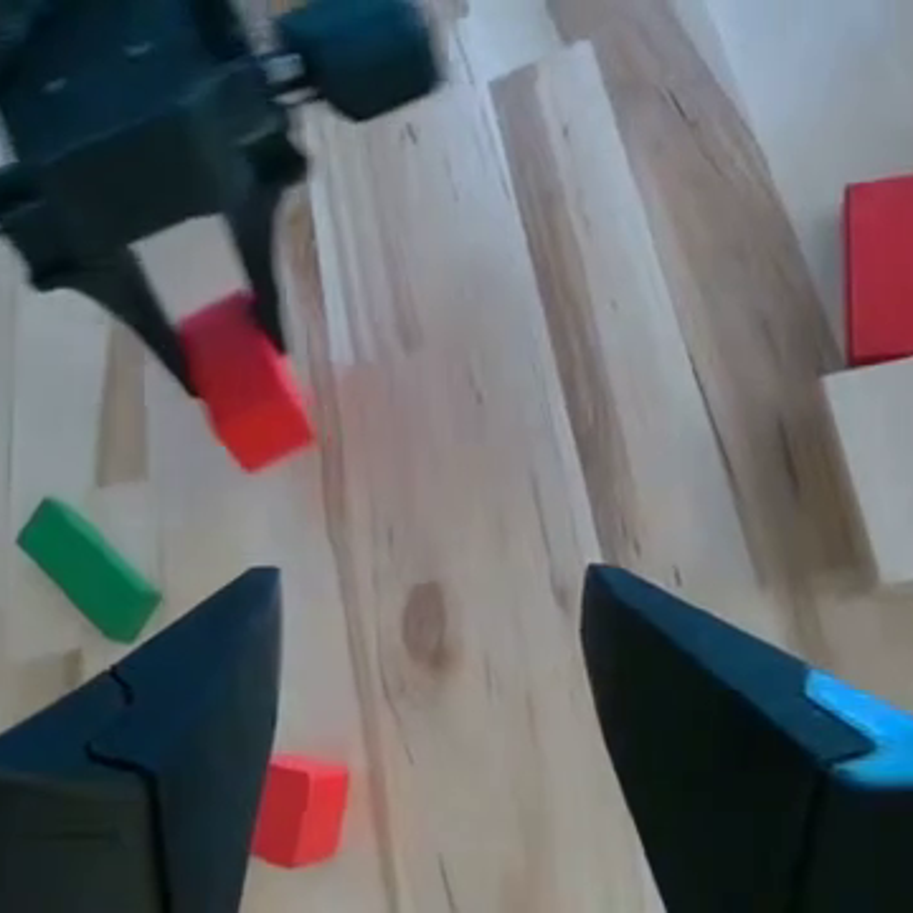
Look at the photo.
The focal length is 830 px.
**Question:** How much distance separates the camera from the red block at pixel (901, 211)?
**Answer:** 0.257 m

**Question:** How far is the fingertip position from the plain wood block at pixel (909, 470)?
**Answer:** 0.178 m

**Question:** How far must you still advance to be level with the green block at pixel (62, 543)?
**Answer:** 0.224 m

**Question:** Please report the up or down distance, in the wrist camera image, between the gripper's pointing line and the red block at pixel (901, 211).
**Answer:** up: 0.038 m

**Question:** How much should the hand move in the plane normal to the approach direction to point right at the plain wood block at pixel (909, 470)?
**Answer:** right: 0.137 m, down: 0.025 m

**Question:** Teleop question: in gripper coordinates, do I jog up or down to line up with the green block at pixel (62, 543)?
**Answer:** down

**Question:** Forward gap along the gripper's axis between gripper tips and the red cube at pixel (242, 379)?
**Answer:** 0.179 m

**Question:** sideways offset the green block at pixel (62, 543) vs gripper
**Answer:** left: 0.142 m

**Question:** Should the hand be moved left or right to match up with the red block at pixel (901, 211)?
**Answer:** right

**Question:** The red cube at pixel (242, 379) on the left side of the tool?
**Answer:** yes

